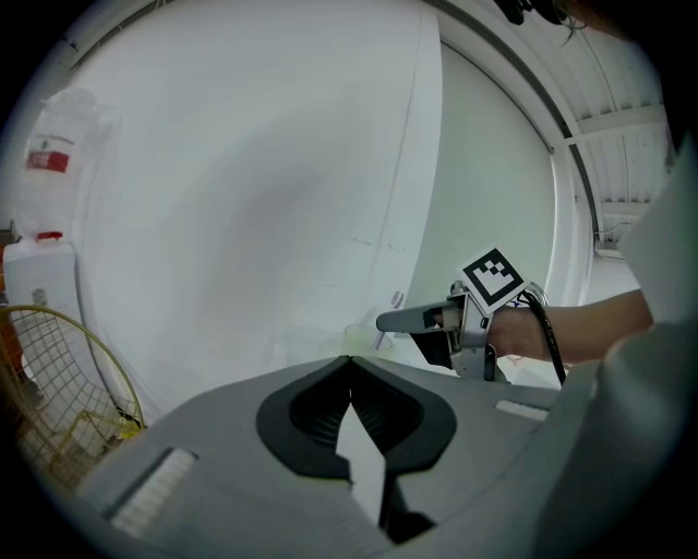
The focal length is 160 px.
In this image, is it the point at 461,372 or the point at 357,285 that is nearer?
the point at 461,372

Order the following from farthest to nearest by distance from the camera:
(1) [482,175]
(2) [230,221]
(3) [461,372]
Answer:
(1) [482,175] → (2) [230,221] → (3) [461,372]

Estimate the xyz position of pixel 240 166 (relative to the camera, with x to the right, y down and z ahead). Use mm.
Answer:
(-201, -206, 234)

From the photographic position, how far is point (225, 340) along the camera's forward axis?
0.910ft

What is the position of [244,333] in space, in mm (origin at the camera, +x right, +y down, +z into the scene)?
(-208, 109, 285)

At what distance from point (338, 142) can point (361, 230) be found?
7.15 inches

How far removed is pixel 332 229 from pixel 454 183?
54.1cm

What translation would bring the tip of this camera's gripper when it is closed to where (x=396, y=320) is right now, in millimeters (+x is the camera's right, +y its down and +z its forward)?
(55, 4, 106)

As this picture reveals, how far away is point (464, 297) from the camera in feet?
0.540

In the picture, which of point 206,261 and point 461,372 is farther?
point 206,261

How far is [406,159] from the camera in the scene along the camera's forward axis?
294 millimetres

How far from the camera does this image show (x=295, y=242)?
28.1 centimetres

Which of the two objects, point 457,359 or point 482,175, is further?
point 482,175

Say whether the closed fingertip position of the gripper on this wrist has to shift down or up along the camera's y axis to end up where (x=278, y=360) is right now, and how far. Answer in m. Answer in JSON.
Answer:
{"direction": "down", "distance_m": 0.092}

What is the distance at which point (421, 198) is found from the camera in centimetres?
31.5

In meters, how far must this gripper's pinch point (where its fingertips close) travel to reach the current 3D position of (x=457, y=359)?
0.139

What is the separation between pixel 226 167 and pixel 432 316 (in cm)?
42.1

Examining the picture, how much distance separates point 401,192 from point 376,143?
0.115 m

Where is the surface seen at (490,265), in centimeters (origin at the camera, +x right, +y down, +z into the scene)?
(16.2, -1.5, 15.7)

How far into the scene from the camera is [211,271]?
10.01 inches

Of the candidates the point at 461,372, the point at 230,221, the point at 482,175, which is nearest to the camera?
the point at 461,372

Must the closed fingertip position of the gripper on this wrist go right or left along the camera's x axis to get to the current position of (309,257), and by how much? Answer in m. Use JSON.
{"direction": "left", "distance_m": 0.081}

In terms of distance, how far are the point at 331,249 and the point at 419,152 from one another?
29.5 cm

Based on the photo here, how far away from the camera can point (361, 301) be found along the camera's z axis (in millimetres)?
326

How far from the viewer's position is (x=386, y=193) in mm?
299

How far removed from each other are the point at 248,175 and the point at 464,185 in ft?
2.317

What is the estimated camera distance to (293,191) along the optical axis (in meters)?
0.265
